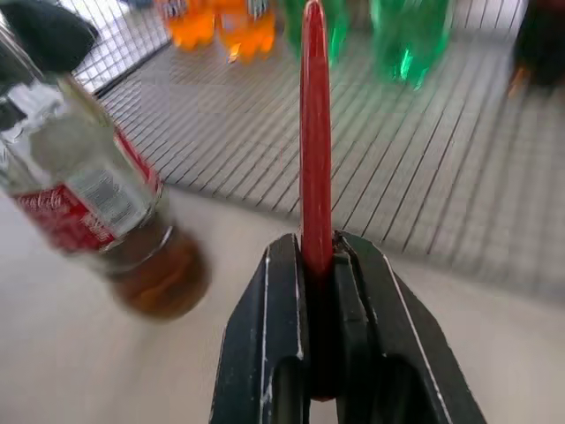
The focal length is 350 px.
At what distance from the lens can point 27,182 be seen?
0.128 meters

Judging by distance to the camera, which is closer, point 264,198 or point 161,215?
point 161,215

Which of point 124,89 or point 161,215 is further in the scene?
point 124,89

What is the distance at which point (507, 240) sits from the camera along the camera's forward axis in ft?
0.672

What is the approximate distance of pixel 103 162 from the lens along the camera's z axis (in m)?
0.139

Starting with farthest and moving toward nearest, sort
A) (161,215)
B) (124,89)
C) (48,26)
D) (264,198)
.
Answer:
(124,89)
(264,198)
(161,215)
(48,26)

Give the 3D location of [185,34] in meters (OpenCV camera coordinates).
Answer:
(-0.109, -0.206, 0.402)

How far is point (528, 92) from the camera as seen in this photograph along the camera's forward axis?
0.289 meters

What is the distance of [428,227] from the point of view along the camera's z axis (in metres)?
0.219

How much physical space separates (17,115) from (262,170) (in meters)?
0.176

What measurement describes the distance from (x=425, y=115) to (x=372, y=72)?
0.085 metres

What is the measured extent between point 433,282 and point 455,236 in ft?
0.125

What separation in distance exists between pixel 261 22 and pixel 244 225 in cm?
22.7

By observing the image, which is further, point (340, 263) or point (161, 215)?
point (161, 215)

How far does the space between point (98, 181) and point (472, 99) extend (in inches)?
11.84

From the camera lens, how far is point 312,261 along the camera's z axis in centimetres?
7.3

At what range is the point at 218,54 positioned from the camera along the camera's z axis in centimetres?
43.9

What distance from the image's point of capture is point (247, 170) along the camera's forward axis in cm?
28.0

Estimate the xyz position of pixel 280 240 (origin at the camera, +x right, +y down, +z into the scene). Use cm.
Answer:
(0.0, 0.7, 8.4)

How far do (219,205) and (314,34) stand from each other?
0.186 m

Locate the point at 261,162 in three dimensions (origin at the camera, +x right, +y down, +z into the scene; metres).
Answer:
(-0.014, -0.040, 0.285)

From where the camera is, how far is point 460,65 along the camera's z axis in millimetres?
332

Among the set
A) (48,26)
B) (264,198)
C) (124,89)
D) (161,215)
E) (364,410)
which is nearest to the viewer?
(364,410)
